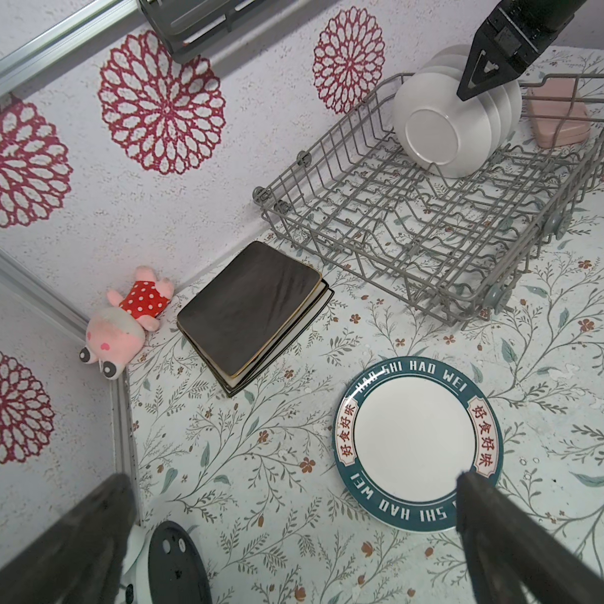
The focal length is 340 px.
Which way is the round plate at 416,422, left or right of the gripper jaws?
Right
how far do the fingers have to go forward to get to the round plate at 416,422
~0.227 m
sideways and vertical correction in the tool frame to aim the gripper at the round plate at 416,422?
0.140 m right / 0.207 m down
